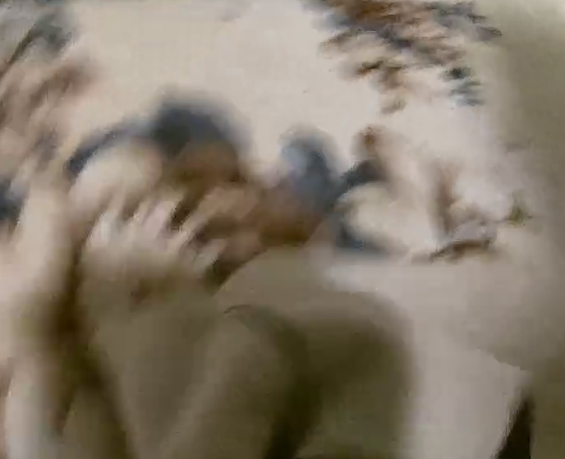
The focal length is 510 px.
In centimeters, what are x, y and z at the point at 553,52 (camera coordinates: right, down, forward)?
(24.2, -17.6, 39.9)

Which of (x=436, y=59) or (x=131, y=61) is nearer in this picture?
(x=131, y=61)

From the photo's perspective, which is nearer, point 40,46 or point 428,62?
point 40,46

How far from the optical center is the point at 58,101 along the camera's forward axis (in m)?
0.237

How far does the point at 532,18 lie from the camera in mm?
415

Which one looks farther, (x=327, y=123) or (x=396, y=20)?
(x=396, y=20)

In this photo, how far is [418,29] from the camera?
0.347 m

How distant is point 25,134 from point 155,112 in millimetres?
67

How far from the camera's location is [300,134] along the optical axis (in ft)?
0.885

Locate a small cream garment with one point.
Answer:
[366,368]

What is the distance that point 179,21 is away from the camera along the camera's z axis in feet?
0.935

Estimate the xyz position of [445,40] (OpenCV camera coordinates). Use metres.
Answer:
(0.119, -0.148, 0.349)

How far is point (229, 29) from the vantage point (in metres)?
0.294

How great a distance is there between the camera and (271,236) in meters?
0.237

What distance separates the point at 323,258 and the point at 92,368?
0.115 meters

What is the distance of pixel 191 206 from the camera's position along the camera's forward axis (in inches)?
9.16

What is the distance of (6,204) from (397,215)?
19.0 cm

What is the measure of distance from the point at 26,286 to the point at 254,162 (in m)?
0.123
